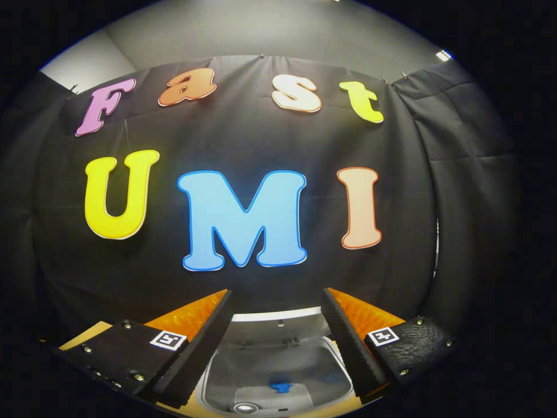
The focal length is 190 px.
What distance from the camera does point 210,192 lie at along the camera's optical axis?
1.475 feet

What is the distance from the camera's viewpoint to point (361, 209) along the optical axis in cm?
54.1

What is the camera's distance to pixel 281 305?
0.461m

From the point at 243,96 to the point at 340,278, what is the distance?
0.724 metres

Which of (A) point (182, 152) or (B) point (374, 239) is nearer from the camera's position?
(A) point (182, 152)

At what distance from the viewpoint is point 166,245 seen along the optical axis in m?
0.415

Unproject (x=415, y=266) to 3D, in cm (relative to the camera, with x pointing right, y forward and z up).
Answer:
(52.6, 53.2, -24.4)

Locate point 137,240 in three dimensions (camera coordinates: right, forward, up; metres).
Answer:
(-0.388, 0.394, -0.096)

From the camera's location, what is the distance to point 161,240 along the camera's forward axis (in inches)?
16.25

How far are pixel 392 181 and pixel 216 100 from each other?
0.686 m

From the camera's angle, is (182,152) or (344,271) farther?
(344,271)

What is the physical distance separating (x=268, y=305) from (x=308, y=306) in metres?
0.122

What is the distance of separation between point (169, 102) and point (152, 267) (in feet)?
1.928

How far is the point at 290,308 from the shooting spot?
0.464m

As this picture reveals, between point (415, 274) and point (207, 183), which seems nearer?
point (207, 183)

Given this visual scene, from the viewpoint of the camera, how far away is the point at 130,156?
1.281 ft

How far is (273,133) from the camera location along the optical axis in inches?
19.91
